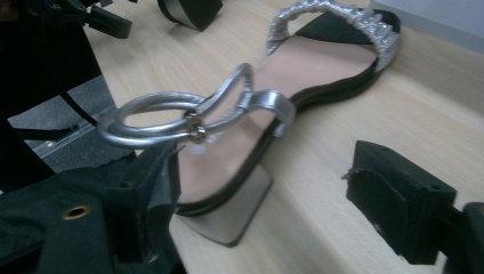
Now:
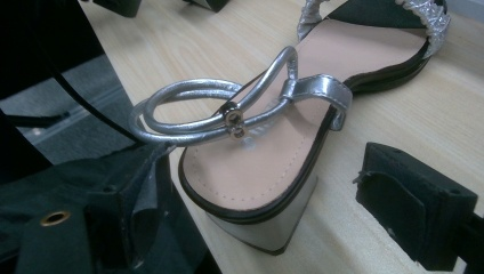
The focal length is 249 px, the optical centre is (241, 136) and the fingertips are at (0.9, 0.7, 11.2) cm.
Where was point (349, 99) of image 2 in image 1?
[291, 111]
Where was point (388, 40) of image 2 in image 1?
[346, 55]
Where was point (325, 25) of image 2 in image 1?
[292, 42]
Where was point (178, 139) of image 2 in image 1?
[144, 142]
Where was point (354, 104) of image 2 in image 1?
[311, 113]
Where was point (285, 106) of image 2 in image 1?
[241, 115]
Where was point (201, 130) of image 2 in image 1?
[166, 134]
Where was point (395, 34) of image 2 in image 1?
[352, 50]
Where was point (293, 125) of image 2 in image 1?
[245, 132]
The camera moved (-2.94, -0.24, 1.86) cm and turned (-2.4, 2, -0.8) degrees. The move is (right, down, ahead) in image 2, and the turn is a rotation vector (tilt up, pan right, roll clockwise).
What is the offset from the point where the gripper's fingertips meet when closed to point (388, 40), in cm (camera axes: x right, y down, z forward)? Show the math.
In image 1: (346, 55)
Lens distortion: small
Without the rotation = (346, 55) rotated by (2.4, -2, 0.8) degrees = (339, 46)
Parallax in x = 339 − 388 = -49 px
Pixels from centre = 339 − 241 = 98 px
Depth = (focal length × move right − pixels from centre × move ahead) / parallax = (249 × (-2.94) − 98 × 1.86) / (-49) = (-732.06 − 182.28) / (-49) = -914.34 / (-49) = 18.7 cm
Right of the camera ≈ 11.2 cm
Down from the camera ≈ -7.3 cm
Offset = (right, down, depth) − fingertips = (11.2, -7.3, 18.7) − (0.9, 0.7, 11.2) = (10.3, -8.0, 7.5) cm
Would the fingertips close on that exact spot? no
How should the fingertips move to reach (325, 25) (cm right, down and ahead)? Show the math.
In image 1: (292, 42)
Lens distortion: small
Without the rotation = (292, 42) rotated by (2.4, -2, 0.8) degrees = (285, 31)
Parallax in x = 285 − 325 = -40 px
Pixels from centre = 285 − 241 = 44 px
Depth = (focal length × move right − pixels from centre × move ahead) / parallax = (249 × (-2.94) − 44 × 1.86) / (-40) = (-732.06 − 81.84) / (-40) = -813.9 / (-40) = 20.3 cm
Right of the camera ≈ 7.0 cm
Down from the camera ≈ -9.2 cm
Offset = (right, down, depth) − fingertips = (7.0, -9.2, 20.3) − (0.9, 0.7, 11.2) = (6.1, -9.9, 9.1) cm
Would the fingertips close on that exact spot? no
